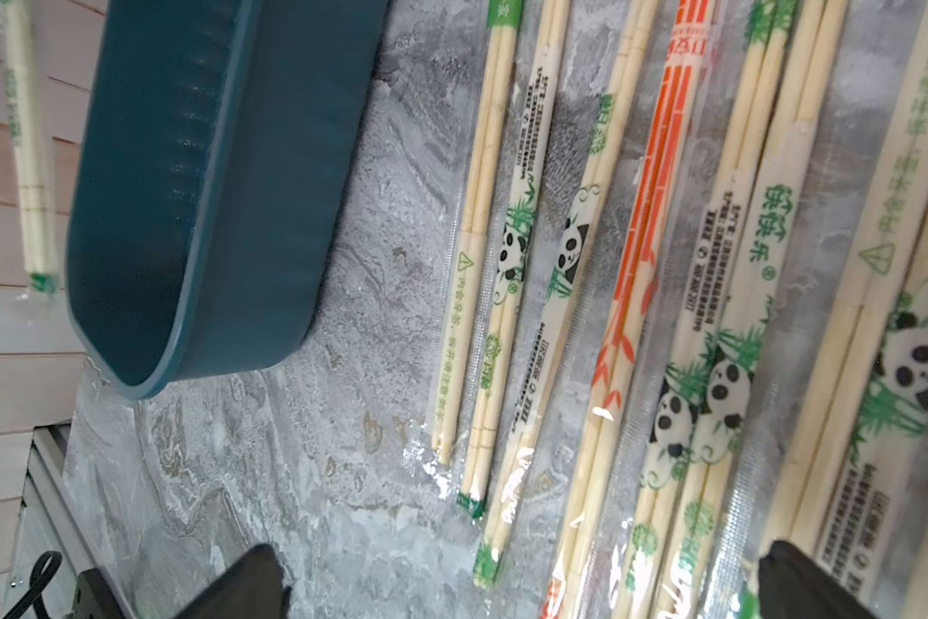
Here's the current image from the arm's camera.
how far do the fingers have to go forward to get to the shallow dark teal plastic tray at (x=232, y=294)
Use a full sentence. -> In the gripper's forward direction, the gap from the tips to the shallow dark teal plastic tray at (x=232, y=294) measures 11.7 centimeters.
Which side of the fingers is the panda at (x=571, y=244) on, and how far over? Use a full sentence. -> The lateral offset of the panda at (x=571, y=244) from the gripper fingertips is 1.2 centimeters right.
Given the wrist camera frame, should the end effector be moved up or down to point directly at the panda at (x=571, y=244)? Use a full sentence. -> Judging by the wrist camera, the tool tip reaches alignment with the panda at (x=571, y=244) by moving up.
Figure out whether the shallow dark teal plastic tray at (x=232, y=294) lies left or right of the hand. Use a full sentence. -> Relative to the end effector, the shallow dark teal plastic tray at (x=232, y=294) falls on the left.
